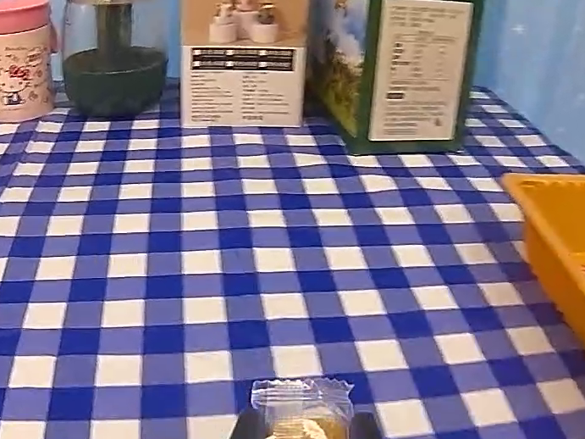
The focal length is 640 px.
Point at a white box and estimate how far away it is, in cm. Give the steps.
Location: (245, 1)
Endpoints: (181, 37), (307, 38)
Size in pixels = √((307 − 181)² + (38 − 37)²) = 126 px
True size ≈ 13.1 cm
Depth = focal length × true size / size in pixels = 640 × 13.1 / 126 = 66.5 cm
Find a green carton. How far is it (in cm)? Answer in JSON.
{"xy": [395, 16], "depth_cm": 55.9}
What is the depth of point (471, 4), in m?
0.568
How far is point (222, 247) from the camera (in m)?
0.486
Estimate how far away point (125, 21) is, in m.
0.644
